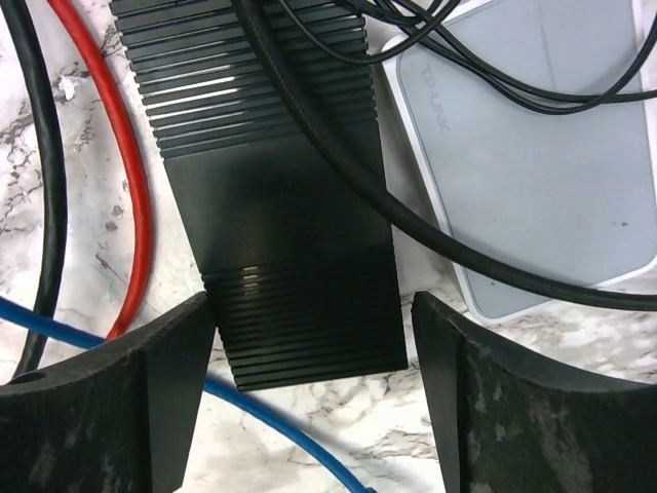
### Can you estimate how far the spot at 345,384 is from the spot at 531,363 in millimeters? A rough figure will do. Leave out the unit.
117

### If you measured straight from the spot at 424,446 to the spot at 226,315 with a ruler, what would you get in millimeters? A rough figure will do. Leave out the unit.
128

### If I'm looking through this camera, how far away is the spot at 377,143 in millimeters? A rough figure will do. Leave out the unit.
119

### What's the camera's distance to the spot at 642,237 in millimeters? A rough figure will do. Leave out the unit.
134

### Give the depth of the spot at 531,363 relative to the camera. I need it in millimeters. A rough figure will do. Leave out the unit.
80

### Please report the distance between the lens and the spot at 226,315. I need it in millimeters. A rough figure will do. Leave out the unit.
140

